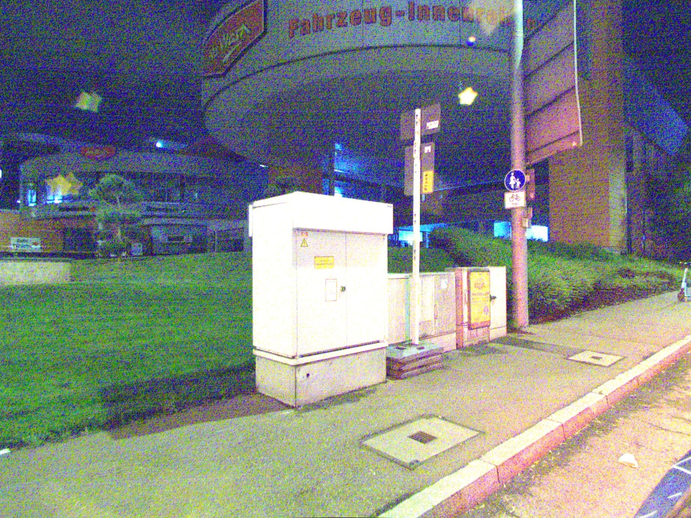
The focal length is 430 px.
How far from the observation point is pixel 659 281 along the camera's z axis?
731 inches

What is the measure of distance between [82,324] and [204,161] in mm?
48222

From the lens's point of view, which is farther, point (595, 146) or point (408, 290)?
point (595, 146)

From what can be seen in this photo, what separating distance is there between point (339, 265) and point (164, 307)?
11.7 feet

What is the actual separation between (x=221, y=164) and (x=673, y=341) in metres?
50.3

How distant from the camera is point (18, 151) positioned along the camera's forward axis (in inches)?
2091

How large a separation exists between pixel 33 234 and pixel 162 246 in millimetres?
16067

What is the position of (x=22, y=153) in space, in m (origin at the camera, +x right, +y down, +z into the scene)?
(-40.53, -12.69, 53.36)

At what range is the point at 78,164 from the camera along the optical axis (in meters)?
47.3

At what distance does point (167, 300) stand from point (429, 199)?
4566 cm

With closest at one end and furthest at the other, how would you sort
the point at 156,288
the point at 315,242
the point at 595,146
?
the point at 315,242, the point at 156,288, the point at 595,146

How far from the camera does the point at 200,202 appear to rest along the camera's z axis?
166 feet

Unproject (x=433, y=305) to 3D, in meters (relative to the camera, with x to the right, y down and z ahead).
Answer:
(1.23, 0.63, 5.98)

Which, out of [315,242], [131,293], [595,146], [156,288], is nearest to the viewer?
[315,242]

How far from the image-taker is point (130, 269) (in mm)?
10529

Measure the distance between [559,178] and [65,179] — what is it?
2149 inches

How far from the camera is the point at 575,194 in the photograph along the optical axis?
25.2m

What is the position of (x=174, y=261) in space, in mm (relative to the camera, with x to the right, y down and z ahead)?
(-4734, 67, 11821)

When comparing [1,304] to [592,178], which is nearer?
[1,304]

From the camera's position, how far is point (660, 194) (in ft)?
101

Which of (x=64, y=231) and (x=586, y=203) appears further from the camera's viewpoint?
(x=64, y=231)

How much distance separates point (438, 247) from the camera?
16.2 meters

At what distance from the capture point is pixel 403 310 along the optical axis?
5.51m
